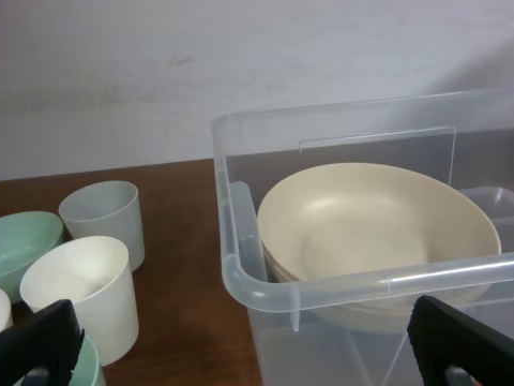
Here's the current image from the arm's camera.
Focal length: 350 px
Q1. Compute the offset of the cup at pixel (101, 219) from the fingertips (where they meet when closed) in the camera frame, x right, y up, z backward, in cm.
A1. -13.5, 1.0, -22.4

